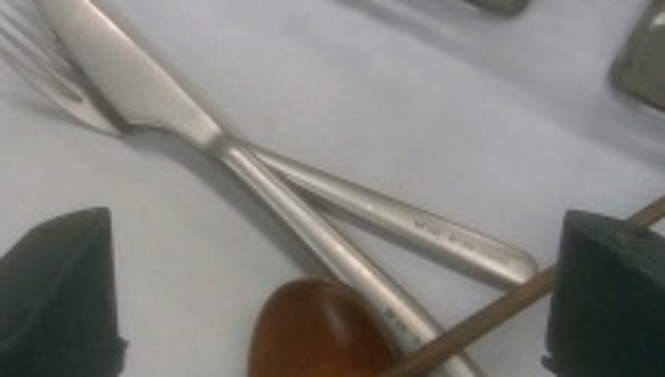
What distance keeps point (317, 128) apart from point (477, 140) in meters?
0.053

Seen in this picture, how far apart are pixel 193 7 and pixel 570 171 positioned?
0.477 feet

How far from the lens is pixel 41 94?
0.756 feet

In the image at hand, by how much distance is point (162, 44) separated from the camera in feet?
0.795

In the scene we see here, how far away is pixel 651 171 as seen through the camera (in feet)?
0.730

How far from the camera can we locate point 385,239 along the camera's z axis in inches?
8.18

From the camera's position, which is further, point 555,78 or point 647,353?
point 555,78

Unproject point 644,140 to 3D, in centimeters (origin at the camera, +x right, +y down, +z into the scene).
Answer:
(10.1, -1.5, 22.8)

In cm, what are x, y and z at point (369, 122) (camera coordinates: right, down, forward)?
(1.2, -2.2, 22.9)

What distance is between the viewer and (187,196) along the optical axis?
8.39 inches

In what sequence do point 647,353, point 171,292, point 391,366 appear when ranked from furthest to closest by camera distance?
1. point 171,292
2. point 391,366
3. point 647,353

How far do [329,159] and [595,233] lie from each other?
0.446 ft

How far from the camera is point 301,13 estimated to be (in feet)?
0.823

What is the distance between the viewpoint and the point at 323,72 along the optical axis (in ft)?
0.782

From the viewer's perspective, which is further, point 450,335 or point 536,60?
point 536,60

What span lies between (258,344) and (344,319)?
0.078 ft

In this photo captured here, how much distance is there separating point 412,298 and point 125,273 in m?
0.087

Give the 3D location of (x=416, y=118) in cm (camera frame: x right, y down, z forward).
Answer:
(2.7, -2.3, 23.0)

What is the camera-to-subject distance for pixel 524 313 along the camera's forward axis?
19.9 centimetres

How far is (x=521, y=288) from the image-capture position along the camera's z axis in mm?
185

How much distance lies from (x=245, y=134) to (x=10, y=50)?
9.7 centimetres

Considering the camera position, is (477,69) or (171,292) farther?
(477,69)

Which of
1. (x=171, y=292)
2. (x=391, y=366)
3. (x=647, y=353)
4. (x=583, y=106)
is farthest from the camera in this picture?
(x=583, y=106)
